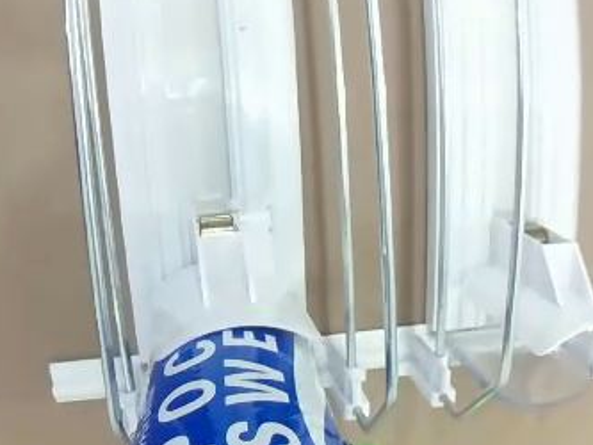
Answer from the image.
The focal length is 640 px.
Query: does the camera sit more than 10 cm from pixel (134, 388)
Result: yes
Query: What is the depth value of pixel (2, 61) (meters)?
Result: around 0.21 m
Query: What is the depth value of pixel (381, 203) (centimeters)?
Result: around 24 cm
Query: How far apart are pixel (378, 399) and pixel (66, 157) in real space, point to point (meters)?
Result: around 0.16 m
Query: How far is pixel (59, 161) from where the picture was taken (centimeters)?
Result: around 22 cm
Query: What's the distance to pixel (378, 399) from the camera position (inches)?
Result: around 10 in
